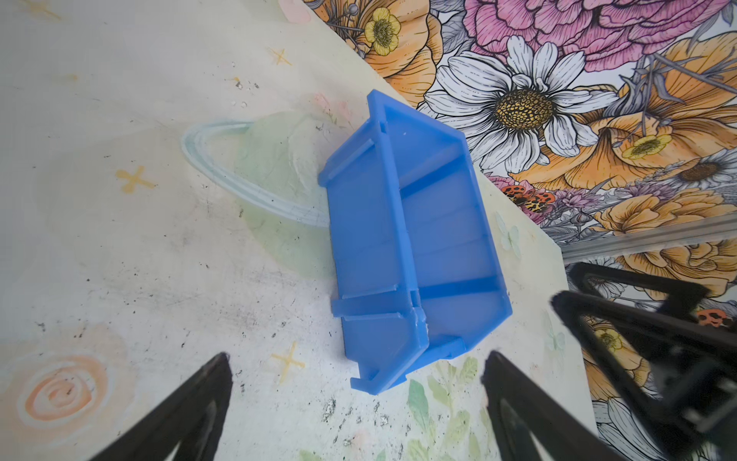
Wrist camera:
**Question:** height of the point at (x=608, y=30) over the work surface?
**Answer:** 25.7 centimeters

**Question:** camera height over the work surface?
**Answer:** 24.4 centimeters

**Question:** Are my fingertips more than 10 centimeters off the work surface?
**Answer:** Yep

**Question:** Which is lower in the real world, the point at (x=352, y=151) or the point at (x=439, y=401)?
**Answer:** The point at (x=439, y=401)

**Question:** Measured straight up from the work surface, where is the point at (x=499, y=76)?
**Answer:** 12.8 centimeters

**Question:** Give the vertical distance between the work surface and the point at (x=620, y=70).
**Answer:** 25.2 centimeters

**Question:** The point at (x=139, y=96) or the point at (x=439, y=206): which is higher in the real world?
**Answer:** The point at (x=439, y=206)

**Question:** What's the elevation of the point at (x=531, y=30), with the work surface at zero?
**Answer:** 19.0 centimeters

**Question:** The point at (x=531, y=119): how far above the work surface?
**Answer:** 12.7 centimeters

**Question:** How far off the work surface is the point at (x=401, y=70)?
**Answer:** 1.9 centimeters

